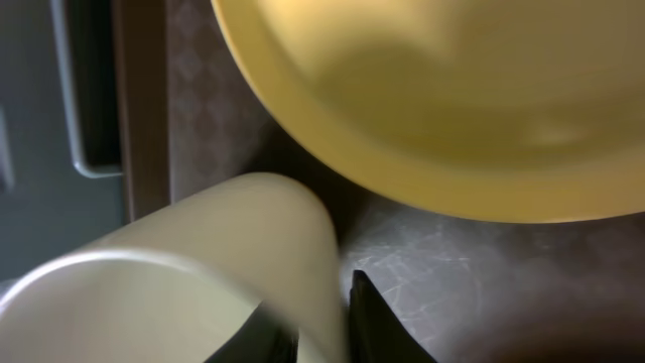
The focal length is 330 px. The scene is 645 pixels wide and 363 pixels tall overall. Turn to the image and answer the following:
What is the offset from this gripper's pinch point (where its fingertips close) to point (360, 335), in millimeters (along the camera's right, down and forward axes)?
(9, -2, -27)

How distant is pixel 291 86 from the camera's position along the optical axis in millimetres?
121

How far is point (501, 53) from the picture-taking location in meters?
0.10

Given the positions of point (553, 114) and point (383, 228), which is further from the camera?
point (383, 228)

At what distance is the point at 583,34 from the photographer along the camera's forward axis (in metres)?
0.10

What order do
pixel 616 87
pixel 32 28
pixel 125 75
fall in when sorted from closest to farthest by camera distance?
pixel 616 87 → pixel 32 28 → pixel 125 75

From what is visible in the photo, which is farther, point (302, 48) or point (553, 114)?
point (302, 48)

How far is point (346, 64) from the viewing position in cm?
11.9

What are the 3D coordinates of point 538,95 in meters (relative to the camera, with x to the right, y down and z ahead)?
(0.069, -0.027, 0.102)

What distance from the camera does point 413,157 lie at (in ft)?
0.38

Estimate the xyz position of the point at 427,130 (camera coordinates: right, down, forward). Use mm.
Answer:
(38, -17, 115)

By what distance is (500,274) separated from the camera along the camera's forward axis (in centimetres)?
11.9

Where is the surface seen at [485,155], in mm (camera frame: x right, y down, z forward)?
(56, -8, 109)

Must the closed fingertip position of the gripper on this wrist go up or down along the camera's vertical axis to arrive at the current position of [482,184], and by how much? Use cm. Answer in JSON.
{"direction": "up", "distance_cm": 3.4}

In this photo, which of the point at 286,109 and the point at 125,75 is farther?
the point at 125,75

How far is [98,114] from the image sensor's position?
14.0 centimetres

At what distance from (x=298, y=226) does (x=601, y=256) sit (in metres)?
0.10

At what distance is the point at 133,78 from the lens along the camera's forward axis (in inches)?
5.60

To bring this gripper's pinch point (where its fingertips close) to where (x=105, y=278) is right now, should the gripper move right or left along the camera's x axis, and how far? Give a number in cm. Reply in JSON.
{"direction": "left", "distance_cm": 6.5}

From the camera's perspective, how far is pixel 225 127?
5.68 inches

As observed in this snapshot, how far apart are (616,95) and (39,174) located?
199 millimetres

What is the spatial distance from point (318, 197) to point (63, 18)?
4.68 inches

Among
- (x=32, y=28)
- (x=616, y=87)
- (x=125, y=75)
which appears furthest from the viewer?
(x=125, y=75)

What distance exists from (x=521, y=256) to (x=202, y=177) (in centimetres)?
13.6

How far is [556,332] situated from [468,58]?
4.00 inches

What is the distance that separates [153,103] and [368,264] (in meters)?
0.12

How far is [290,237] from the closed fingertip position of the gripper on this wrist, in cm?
2.0
